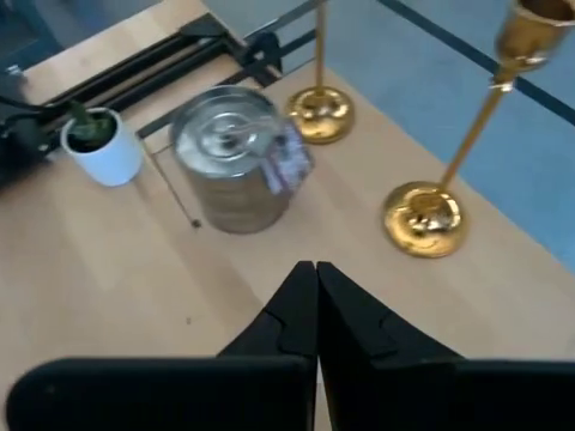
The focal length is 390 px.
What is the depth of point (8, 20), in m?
1.77
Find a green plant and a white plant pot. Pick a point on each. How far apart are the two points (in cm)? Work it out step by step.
Green plant: at (92, 131), depth ≈ 47.5 cm
White plant pot: at (110, 163), depth ≈ 48.7 cm
Gap in the image plane ≈ 4.2 cm
Depth gap = 48.7 − 47.5 = 1.2 cm
Total distance = √(gap in the image plane² + depth gap²) = √(4.2² + 1.2²) = 4.4 cm
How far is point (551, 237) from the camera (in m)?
1.32
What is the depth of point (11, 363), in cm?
42.7
